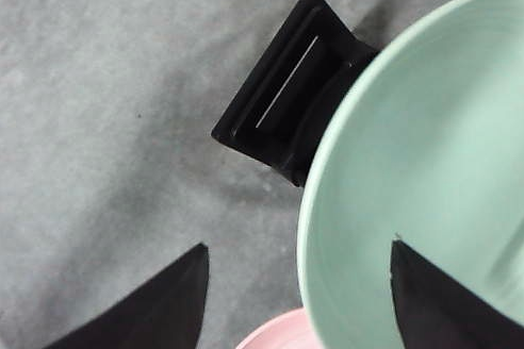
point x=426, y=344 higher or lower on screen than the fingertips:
Lower
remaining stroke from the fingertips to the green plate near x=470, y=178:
11 cm
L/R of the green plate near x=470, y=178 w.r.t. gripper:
Right
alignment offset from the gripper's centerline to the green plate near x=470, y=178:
Right 9 cm; down 3 cm
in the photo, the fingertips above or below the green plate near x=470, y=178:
Below
